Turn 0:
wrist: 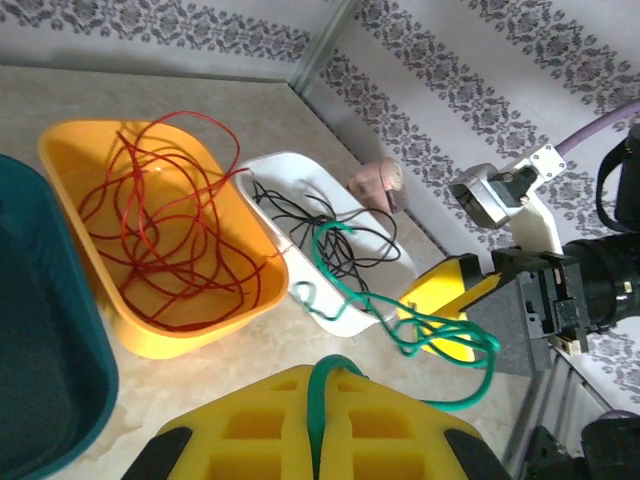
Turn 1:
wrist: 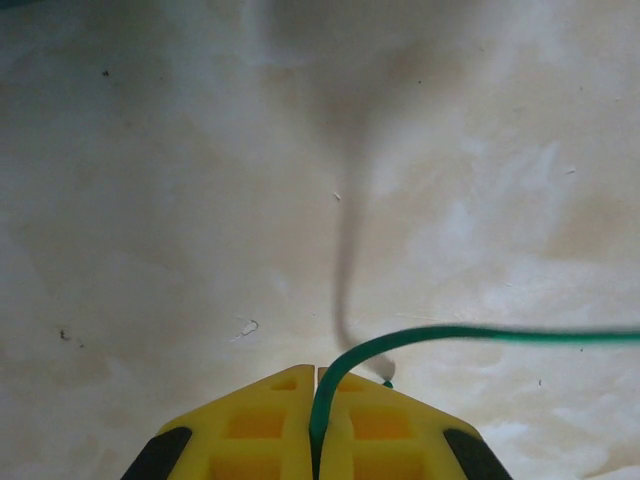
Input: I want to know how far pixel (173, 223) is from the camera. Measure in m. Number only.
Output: 0.12
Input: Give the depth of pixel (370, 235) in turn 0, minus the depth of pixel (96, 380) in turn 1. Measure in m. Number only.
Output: 0.41
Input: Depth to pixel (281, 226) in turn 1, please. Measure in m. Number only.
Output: 0.12
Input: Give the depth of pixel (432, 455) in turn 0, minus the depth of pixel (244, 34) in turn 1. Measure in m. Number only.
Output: -0.05
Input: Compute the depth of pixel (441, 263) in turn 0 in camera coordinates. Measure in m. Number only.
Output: 0.32
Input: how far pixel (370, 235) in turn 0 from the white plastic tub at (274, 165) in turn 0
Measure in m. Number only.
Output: 0.16
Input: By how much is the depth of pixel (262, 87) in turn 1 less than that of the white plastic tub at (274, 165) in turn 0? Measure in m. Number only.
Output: 0.41
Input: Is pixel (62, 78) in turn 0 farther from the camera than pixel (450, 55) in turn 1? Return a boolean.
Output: true
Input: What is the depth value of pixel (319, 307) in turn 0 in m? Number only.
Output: 0.43
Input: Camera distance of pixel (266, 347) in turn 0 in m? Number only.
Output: 0.39
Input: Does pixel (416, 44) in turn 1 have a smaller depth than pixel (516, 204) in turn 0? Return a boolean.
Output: true
